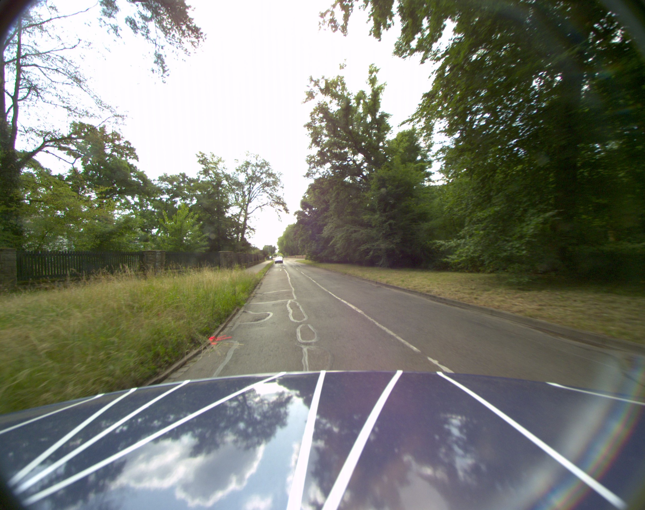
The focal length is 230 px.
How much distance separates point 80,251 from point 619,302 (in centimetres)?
2378

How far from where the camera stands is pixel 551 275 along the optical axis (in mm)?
10618

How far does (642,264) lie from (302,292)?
14095 mm

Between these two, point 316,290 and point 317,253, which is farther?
point 317,253

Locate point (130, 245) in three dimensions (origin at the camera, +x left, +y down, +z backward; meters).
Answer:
(13.97, -0.88, -16.37)

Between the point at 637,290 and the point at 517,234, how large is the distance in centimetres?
403

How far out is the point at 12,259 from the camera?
9.49m

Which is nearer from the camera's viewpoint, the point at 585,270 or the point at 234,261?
the point at 585,270

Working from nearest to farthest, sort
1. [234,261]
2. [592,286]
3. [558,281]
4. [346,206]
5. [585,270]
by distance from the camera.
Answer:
[592,286] < [585,270] < [558,281] < [234,261] < [346,206]

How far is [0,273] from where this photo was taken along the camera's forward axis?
30.2 ft

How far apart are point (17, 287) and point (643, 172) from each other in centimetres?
2572

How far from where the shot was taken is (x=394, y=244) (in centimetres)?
1725

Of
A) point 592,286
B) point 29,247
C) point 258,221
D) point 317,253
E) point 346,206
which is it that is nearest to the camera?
point 592,286

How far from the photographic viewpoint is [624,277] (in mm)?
8158

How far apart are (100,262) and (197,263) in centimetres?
588

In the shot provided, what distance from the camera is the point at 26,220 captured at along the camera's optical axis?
11112 mm

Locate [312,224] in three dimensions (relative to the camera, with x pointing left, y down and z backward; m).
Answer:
(1.84, -5.11, -35.73)

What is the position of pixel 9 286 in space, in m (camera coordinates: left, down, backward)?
(13.08, 1.22, -9.42)

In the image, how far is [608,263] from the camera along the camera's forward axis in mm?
10002

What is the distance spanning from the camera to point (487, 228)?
806 cm

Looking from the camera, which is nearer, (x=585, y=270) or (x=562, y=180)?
(x=562, y=180)

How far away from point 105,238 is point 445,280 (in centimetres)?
2007

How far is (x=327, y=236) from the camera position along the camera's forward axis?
28.7 m
